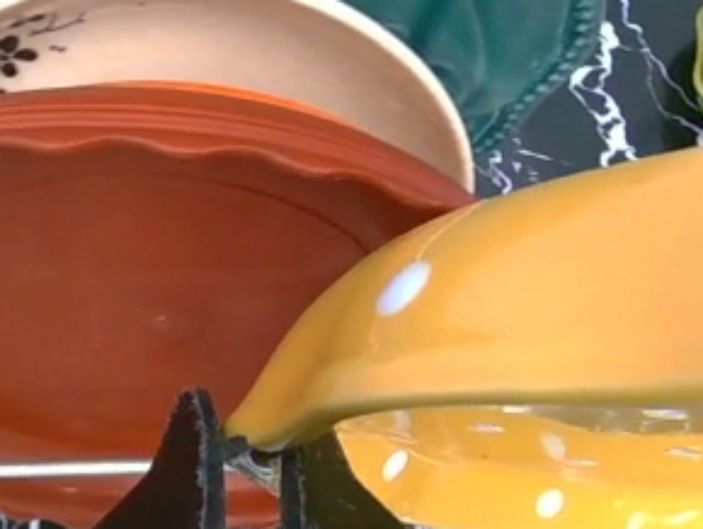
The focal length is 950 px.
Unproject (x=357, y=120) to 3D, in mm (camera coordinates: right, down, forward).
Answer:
(1, -33, 223)

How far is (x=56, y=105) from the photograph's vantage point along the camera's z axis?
141 mm

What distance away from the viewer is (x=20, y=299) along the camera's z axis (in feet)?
0.685

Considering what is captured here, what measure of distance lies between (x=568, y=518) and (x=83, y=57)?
0.507 ft

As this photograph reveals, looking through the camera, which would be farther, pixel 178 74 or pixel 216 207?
pixel 178 74

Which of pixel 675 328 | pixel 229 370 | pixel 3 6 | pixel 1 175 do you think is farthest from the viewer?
pixel 229 370

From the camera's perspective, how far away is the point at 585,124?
1.790ft

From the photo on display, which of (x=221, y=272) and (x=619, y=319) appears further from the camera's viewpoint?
(x=221, y=272)

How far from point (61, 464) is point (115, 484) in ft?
0.056

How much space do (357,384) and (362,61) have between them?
0.121m

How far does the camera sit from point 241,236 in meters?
0.193

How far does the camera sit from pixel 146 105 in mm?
146

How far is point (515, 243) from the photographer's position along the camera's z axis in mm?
98

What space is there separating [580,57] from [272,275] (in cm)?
9.3

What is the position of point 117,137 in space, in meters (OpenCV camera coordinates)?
(-0.035, -0.019, 0.139)

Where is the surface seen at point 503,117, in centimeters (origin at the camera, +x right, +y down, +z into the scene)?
(3.9, -3.8, 25.4)

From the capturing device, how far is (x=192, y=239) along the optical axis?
0.194m

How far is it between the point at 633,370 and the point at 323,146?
80mm

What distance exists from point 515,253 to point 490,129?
16.5 cm

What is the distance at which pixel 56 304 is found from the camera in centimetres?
21.1

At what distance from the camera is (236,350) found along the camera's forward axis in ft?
0.738

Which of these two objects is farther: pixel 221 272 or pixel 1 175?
pixel 221 272

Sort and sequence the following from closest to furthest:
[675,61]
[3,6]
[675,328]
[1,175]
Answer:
[675,328] → [1,175] → [3,6] → [675,61]
